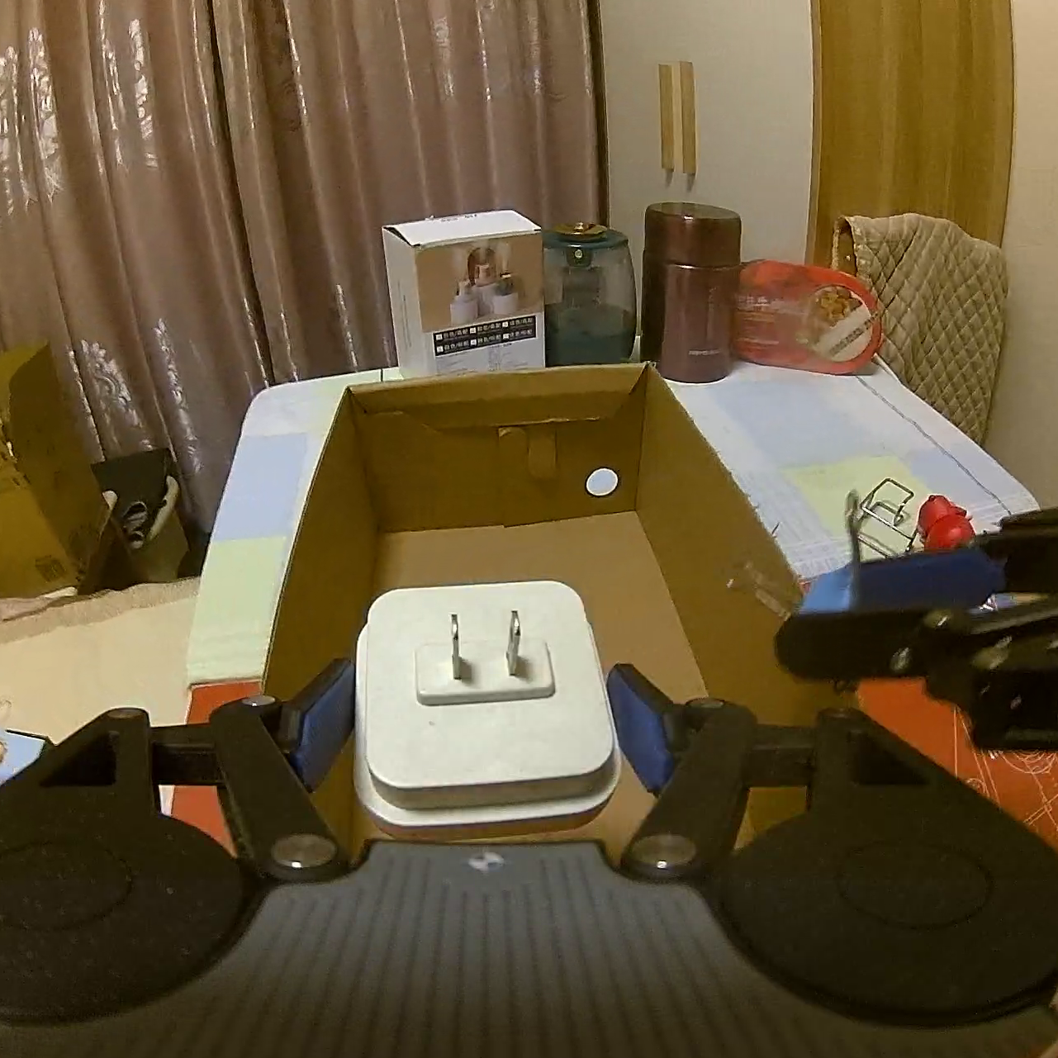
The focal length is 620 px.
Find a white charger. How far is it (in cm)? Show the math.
Location: (485, 728)
Edges: (356, 717), (607, 702)
Size in pixels = √((607 - 356)² + (717 - 702)²) = 251 px
Physical size ≈ 5.3 cm
Distance = focal length · physical size / size in pixels = 620 · 5.3 / 251 = 13.1 cm
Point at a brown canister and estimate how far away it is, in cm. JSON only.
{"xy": [691, 244], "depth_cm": 57.8}
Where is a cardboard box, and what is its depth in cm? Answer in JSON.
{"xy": [462, 277], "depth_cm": 55.2}
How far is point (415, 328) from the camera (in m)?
0.584
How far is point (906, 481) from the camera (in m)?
0.491
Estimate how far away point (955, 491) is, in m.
0.471
